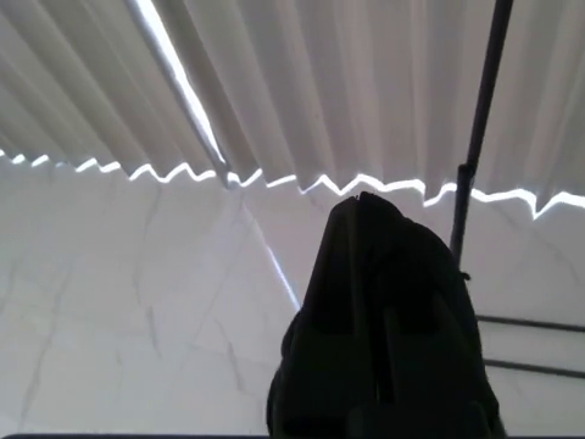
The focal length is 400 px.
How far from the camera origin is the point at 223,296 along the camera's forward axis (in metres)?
1.525

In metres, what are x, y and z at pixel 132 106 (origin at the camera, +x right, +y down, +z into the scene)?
(-0.662, -0.469, 1.709)

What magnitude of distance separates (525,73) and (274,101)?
2.593 ft

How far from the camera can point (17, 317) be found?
5.615 feet

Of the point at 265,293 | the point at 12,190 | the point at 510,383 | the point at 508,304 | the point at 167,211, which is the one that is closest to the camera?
the point at 510,383

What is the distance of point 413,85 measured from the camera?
120.0 cm

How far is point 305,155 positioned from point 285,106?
0.239 meters

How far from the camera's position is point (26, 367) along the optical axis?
155.2 cm

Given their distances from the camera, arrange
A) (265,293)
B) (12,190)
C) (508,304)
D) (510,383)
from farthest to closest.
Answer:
(12,190) > (265,293) > (508,304) > (510,383)

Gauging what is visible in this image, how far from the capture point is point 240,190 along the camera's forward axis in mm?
1810

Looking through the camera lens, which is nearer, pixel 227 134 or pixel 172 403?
pixel 172 403

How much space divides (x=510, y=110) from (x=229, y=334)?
3.925 ft

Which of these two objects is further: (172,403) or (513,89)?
(172,403)

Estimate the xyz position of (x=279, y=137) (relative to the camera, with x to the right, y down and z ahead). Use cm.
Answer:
(-4.6, -31.7, 155.0)

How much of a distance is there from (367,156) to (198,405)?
3.472 ft

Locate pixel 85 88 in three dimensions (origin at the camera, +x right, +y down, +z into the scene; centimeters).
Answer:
(-84.1, -53.6, 169.2)

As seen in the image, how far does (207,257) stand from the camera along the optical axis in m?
1.650

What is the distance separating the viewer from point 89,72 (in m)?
1.599

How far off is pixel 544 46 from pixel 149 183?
1.700 metres

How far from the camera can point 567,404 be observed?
104.1 centimetres

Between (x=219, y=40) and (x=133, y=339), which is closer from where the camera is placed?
(x=219, y=40)

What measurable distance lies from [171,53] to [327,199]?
787mm

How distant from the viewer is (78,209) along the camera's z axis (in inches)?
78.91
